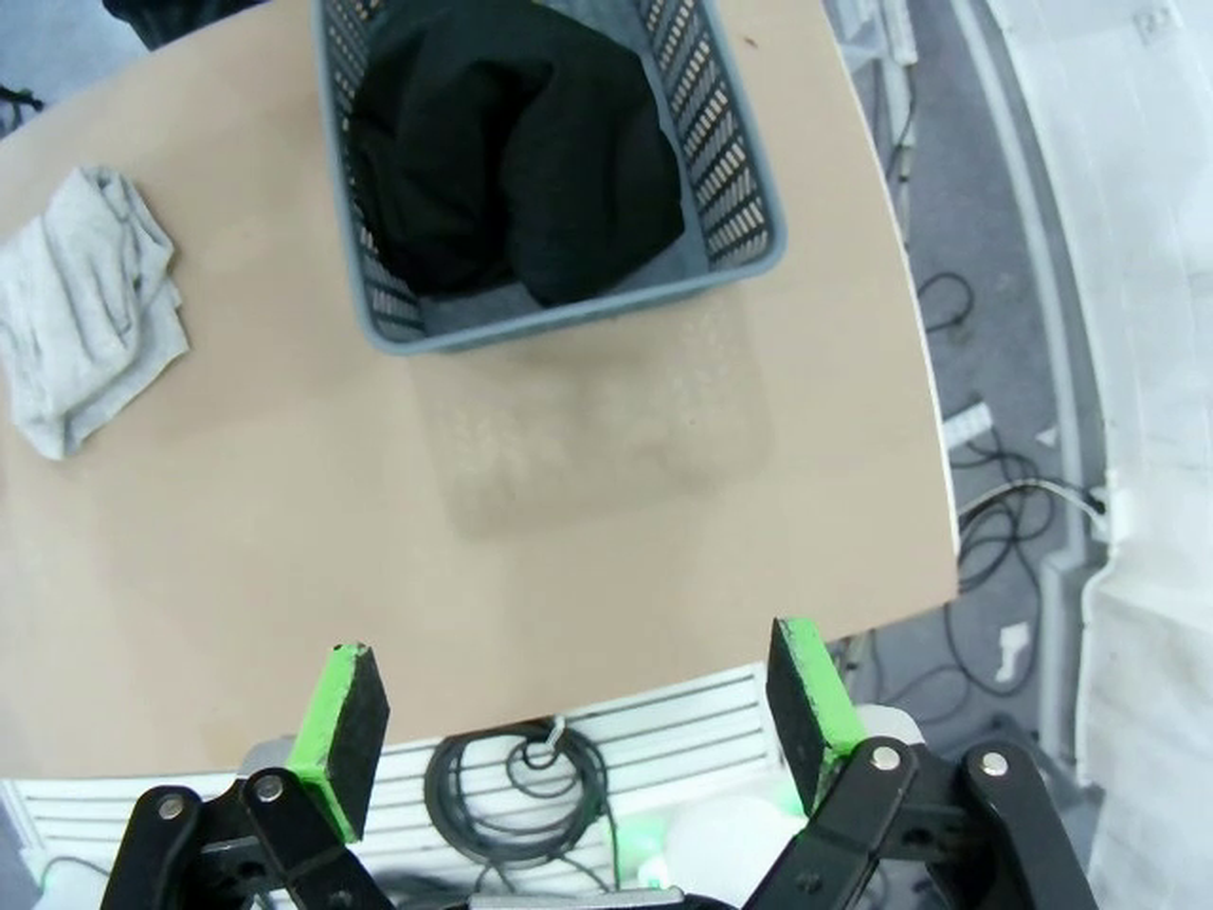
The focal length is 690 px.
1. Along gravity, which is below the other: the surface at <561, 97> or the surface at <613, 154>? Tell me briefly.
It's the surface at <613, 154>.
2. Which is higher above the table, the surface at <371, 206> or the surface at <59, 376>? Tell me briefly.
It's the surface at <371, 206>.
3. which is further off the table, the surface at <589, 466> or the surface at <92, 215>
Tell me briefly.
The surface at <92, 215> is higher.
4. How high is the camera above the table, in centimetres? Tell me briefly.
It's 46.3 cm up.
